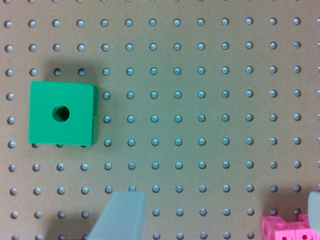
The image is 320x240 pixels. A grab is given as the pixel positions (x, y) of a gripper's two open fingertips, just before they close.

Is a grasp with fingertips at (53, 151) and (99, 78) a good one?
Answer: Yes

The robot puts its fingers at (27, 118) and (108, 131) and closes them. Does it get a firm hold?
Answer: Yes

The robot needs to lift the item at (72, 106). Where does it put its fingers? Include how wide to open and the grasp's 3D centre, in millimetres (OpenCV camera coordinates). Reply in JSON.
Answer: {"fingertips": [[28, 111], [108, 115]], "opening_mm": 83, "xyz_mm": [-95, -6, 319]}

